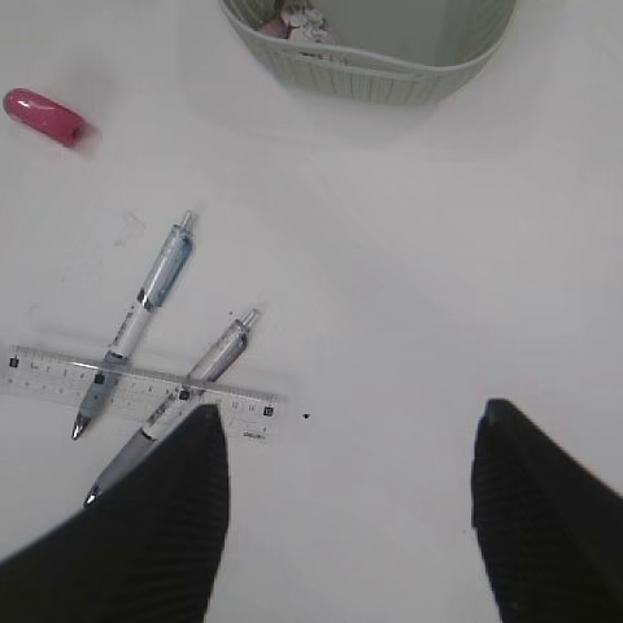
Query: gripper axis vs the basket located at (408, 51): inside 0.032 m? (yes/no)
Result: No
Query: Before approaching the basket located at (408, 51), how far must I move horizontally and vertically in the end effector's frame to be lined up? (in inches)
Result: right: 1.7; up: 1.7
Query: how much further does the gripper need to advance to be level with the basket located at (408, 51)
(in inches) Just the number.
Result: 12.7
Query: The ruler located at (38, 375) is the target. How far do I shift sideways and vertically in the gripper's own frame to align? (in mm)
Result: left: 177; down: 128
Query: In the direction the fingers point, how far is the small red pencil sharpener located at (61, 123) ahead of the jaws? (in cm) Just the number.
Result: 27.7
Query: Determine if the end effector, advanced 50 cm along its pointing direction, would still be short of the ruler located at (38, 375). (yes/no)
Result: No
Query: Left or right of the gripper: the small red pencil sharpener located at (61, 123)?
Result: left
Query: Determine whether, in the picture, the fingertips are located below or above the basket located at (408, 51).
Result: Below
